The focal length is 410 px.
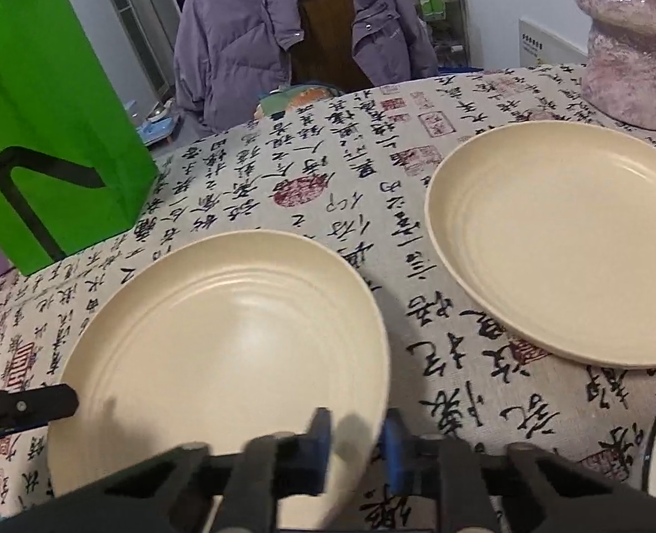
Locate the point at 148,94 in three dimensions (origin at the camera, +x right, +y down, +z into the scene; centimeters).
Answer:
(-142.7, -139.9, 286.5)

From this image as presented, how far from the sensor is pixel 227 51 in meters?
0.821

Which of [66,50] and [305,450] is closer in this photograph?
[305,450]

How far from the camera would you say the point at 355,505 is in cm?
14.8

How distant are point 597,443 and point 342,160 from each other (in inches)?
10.53

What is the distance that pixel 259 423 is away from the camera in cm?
17.1

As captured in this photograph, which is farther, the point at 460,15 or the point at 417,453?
the point at 460,15

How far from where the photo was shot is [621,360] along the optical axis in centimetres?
15.3

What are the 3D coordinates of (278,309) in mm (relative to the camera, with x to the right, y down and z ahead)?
(-25, 22, 207)

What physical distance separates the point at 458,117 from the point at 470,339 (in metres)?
0.228

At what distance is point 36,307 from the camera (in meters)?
0.315

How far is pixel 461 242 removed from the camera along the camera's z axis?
0.227 m

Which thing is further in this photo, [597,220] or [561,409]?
[597,220]

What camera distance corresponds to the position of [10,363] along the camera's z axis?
280 millimetres

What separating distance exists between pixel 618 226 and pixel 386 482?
0.673 feet

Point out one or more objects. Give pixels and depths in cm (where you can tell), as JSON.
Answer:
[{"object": "pink vase", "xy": [644, 21]}, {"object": "green paper bag", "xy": [24, 143], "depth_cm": 27.3}, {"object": "purple jacket", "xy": [295, 30], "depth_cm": 80.8}]

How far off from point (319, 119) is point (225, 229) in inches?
6.40

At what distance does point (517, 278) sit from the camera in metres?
0.206
